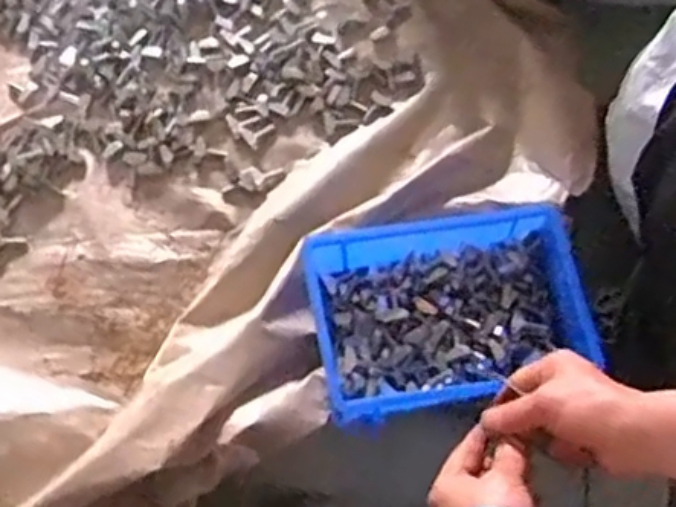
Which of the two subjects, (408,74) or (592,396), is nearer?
(592,396)

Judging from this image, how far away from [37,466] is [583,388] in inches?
21.67

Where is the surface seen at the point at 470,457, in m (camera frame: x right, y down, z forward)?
(0.090, 0.139, 0.588)

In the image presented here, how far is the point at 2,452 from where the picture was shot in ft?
2.76

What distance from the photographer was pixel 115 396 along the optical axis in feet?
2.82

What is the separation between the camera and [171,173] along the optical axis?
36.75 inches

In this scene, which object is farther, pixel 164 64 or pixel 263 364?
pixel 164 64

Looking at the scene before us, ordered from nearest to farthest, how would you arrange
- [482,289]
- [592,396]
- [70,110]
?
[592,396]
[482,289]
[70,110]

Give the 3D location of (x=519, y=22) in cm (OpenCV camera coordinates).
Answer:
(20.1, -25.5, 95.2)

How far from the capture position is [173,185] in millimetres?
931

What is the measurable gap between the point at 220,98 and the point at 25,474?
43.4 cm

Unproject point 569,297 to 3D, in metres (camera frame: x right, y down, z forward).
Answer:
(0.224, 0.042, 0.831)

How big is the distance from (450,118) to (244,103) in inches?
8.87

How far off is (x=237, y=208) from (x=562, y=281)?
34.5cm

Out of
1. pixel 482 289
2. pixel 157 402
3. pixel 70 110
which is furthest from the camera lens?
pixel 70 110

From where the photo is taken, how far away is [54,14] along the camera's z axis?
100.4 centimetres

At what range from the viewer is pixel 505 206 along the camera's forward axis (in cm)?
86.2

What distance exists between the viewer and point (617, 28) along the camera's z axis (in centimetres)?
93.7

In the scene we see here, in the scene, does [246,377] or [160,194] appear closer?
[246,377]

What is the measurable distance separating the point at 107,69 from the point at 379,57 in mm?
303

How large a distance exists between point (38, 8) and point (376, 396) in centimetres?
59.7

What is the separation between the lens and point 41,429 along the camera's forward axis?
2.781 feet

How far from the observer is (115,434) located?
773 mm
